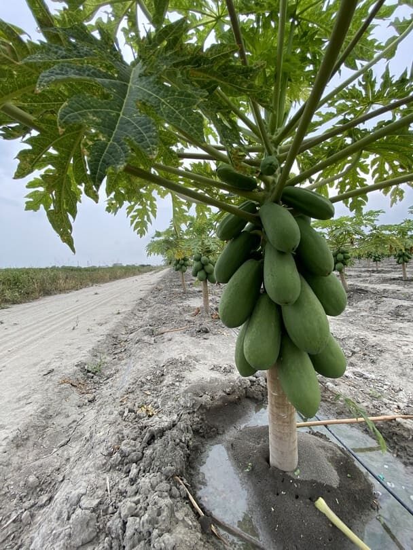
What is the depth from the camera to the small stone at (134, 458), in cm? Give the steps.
Edge pixels: (127, 457), (142, 457)
Physical span parallel to the image plane ≈ 8.8 cm
Span in pixels = 142 - 127 = 15 px
Focal length ≈ 280 px
Distance from the camera = focal length × physical span / span in pixels = 280 × 8.8 / 15 = 164.3 cm
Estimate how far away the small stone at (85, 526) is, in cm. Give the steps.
Edge pixels: (79, 509), (79, 547)
Physical span parallel to the image plane ≈ 17.4 cm
Span in pixels = 547 - 509 = 38 px
Distance from the camera = focal length × physical span / span in pixels = 280 × 17.4 / 38 = 128.2 cm
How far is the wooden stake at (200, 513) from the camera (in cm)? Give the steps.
Edge pixels: (176, 475), (226, 545)
Physical span parallel to the image plane ≈ 42.2 cm
Span in pixels = √((226 - 176)² + (545 - 475)²) = 86 px
Distance from the camera = focal length × physical span / span in pixels = 280 × 42.2 / 86 = 137.4 cm
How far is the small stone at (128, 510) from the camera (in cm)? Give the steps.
Edge pixels: (127, 500), (127, 520)
Physical span parallel to the image plane ≈ 9.2 cm
Span in pixels = 520 - 500 = 20 px
Distance from the camera = focal length × physical span / span in pixels = 280 × 9.2 / 20 = 128.8 cm
